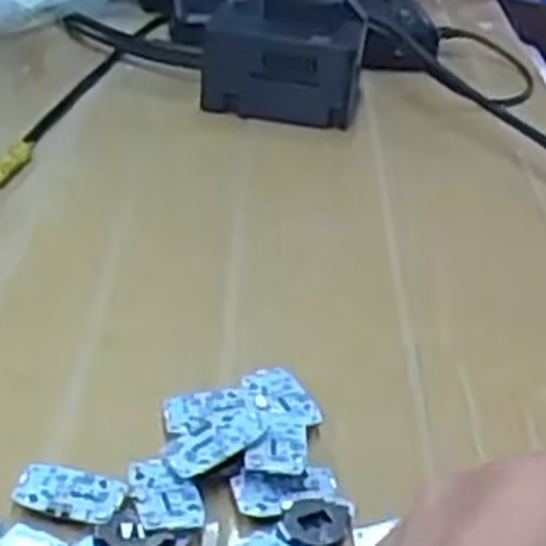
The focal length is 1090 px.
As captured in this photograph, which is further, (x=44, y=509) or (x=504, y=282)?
(x=504, y=282)

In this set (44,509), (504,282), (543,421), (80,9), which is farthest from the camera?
(80,9)

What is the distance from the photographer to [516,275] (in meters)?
0.450

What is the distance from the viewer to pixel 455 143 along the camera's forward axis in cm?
55.5

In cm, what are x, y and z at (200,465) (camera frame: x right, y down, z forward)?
(-2.0, 5.5, 30.9)

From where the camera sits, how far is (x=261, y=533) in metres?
0.298

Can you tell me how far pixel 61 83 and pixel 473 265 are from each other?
10.82 inches

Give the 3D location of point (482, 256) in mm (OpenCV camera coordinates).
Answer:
(90, -7, 463)

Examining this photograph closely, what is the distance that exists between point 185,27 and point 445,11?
284mm

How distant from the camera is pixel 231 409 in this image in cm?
33.0

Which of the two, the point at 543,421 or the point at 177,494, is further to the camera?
the point at 543,421

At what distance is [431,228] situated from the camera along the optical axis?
0.476m

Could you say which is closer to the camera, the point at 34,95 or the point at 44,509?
the point at 44,509

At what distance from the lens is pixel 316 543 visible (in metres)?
0.295

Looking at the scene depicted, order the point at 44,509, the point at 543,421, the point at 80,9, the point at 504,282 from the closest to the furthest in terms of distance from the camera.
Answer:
the point at 44,509 < the point at 543,421 < the point at 504,282 < the point at 80,9

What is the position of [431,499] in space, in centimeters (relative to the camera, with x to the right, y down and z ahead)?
(2.9, 4.1, 19.6)

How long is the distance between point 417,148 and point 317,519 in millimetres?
281

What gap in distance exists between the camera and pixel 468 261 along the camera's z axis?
45.9cm

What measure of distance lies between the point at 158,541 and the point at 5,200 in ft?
0.681

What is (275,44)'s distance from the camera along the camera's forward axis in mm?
535

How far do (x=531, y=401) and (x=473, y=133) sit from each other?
0.238 metres

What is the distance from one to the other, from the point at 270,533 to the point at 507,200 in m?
0.264

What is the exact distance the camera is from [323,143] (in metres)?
0.539
